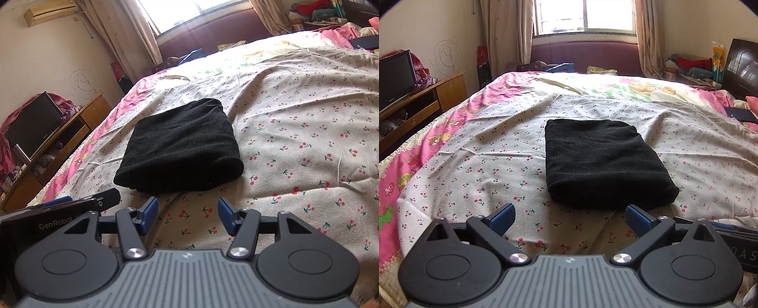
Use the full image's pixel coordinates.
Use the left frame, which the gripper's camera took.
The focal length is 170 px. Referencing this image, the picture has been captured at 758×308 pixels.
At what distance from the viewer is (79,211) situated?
114 mm

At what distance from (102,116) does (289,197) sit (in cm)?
163.1

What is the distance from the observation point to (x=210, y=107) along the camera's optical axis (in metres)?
0.354

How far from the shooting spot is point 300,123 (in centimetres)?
24.5

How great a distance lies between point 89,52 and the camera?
1.864 metres

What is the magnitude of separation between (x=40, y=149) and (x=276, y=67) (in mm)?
1758

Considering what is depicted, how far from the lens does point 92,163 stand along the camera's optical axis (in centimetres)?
49.8

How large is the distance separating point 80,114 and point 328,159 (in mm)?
1590

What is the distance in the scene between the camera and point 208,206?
0.233 m

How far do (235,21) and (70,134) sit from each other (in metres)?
2.101

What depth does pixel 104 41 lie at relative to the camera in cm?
206.4

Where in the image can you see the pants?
(180, 146)

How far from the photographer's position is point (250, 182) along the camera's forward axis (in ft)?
0.734

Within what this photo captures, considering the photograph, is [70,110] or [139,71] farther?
[139,71]

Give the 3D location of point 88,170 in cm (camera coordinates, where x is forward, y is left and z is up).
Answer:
(47.9, 29.9, -3.6)

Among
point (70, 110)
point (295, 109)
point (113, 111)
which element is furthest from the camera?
point (70, 110)

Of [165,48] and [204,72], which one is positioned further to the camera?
[165,48]

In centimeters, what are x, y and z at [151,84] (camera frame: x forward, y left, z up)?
(114.6, 24.3, 52.3)
